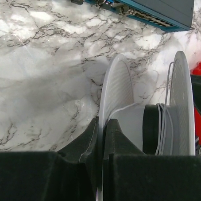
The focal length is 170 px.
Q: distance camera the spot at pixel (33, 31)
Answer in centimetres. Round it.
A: About 18cm.
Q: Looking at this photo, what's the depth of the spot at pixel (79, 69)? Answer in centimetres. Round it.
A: About 22cm.
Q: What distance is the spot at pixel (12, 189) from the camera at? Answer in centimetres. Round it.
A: About 3cm.
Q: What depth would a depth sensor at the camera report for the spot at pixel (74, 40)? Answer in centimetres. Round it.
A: About 21cm.
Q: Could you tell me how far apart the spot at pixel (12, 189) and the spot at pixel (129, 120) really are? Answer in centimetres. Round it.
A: About 15cm.
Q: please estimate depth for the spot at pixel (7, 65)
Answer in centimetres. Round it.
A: About 17cm.
